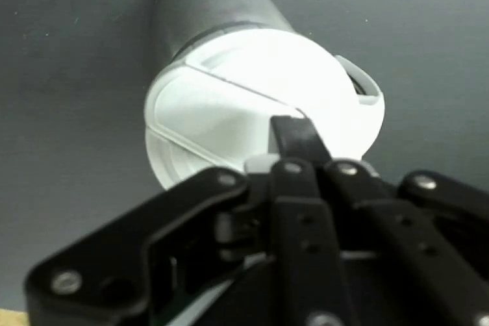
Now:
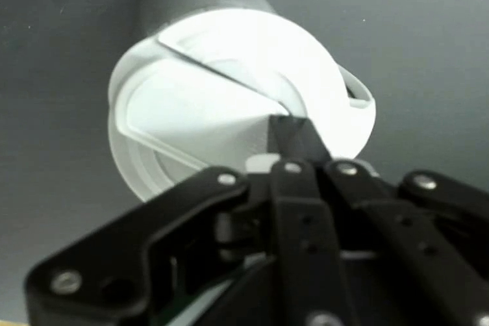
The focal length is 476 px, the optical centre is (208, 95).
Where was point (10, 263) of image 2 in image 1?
[33, 258]
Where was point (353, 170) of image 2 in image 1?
on the gripper
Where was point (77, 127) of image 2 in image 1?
[94, 128]
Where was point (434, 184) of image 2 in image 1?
on the gripper
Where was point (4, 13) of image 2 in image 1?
[23, 23]
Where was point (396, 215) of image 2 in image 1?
on the gripper
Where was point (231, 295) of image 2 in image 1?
on the gripper
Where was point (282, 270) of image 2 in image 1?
on the gripper
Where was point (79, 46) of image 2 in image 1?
[95, 51]
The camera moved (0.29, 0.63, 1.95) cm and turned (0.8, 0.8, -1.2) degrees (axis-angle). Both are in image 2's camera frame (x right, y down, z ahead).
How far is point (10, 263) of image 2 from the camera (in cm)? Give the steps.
Same point in image 1: (33, 258)
Lens distortion: small
Corrected for the turn = (33, 258) rotated by (-0.8, -0.8, 1.2) degrees = (21, 263)
Parallax in x = 21 − 10 = 11 px
Pixels from centre = 21 − 208 = -187 px
Depth = (focal length × move right − pixels from centre × move ahead) / parallax = (476 × 0.29 − (-187) × 1.95) / 11 = (138.04 − (-364.65)) / 11 = 502.69 / 11 = 45.7 cm
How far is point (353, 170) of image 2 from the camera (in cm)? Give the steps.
Same point in image 1: it moves with the camera, so can't triangulate
Estimated depth ≈ 12.7 cm
